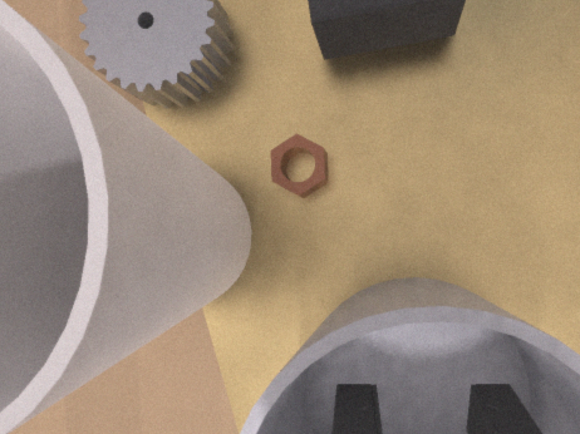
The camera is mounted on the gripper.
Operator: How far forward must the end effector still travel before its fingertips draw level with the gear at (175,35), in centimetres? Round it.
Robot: Approx. 8 cm.
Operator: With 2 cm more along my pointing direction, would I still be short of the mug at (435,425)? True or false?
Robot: True.
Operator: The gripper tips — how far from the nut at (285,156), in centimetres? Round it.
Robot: I'd put it at 10 cm.
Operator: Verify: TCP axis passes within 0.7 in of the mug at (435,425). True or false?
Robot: False.
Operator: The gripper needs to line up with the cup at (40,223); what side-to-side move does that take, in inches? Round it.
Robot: About 4 in to the left.
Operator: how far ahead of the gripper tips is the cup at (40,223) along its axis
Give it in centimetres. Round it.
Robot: Approximately 5 cm.
